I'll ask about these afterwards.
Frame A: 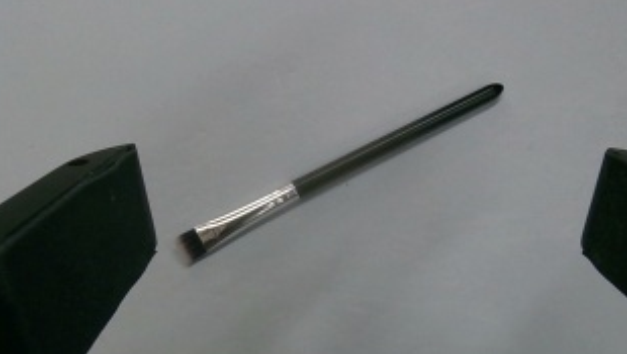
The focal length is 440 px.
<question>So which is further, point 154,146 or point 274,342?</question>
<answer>point 154,146</answer>
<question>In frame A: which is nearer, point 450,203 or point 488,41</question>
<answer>point 450,203</answer>
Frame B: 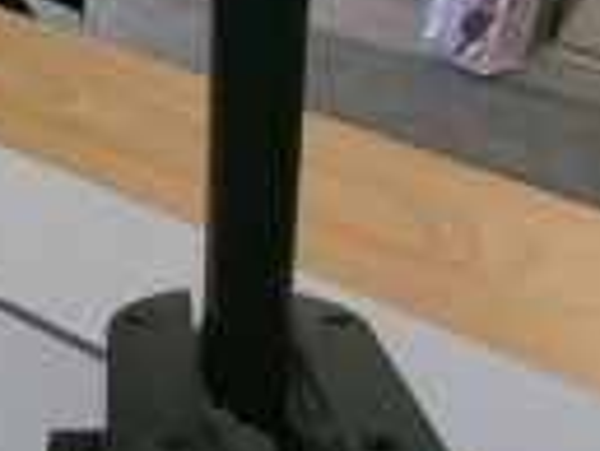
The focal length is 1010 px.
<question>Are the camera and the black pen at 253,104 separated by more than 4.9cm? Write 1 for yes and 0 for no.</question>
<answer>1</answer>
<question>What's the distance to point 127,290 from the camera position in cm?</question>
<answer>29.1cm</answer>
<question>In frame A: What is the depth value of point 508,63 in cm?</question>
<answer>19.8cm</answer>
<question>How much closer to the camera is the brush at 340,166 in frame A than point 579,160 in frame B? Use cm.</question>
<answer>136.2cm</answer>
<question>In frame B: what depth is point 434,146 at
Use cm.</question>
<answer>153.5cm</answer>
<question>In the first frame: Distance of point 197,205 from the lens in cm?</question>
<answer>17.3cm</answer>
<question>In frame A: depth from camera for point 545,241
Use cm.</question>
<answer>16.3cm</answer>
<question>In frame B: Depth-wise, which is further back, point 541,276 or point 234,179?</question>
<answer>point 541,276</answer>
